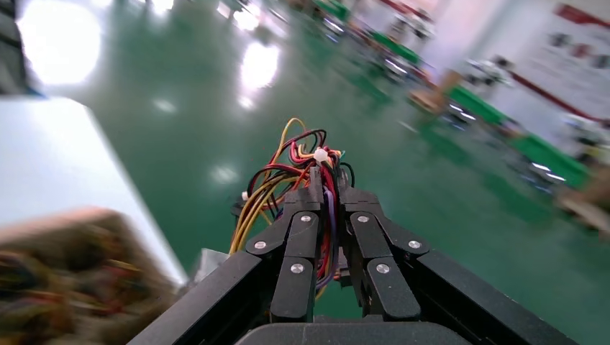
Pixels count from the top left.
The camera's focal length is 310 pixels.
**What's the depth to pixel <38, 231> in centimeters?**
Around 45.9 cm.

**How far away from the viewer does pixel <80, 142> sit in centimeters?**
Around 92.2 cm.

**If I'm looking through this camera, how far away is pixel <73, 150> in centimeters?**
Around 89.2 cm.

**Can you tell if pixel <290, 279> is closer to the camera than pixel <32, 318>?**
Yes.

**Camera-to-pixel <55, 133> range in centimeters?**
Around 90.9 cm.

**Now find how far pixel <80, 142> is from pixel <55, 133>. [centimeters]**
Around 7.1 cm.

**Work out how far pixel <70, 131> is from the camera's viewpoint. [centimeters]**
Around 94.0 cm.

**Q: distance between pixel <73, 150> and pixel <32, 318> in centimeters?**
Around 63.9 cm.

